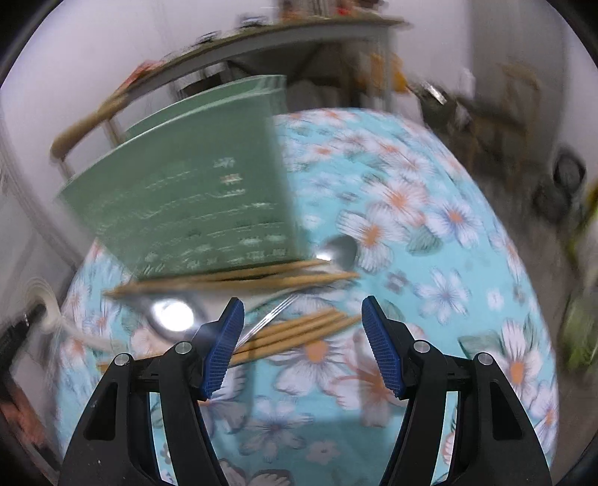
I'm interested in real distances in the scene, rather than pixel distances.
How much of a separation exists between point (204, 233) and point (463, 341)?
0.606 feet

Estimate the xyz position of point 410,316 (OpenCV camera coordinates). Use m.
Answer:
(0.070, 0.047, 0.139)

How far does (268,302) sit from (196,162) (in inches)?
4.19

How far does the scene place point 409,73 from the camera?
3.912 ft

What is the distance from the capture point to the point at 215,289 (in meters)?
0.170

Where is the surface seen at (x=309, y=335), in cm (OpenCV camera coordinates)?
(0.2, 5.9, 14.4)

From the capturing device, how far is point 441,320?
5.15 inches

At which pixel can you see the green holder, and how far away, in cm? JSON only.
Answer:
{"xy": [194, 194], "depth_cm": 11.0}

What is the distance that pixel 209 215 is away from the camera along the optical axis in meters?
0.123

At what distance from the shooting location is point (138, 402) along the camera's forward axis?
0.048 meters

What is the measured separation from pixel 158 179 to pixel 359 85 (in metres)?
1.549

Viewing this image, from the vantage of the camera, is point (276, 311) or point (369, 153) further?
point (369, 153)

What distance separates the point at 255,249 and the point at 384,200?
129 mm

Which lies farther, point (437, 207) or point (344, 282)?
point (437, 207)

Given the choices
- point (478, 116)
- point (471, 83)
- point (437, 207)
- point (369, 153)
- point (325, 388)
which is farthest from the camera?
point (471, 83)

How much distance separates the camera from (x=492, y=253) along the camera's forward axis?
0.492 ft

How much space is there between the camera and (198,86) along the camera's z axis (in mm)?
1096

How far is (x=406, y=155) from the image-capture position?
0.838ft
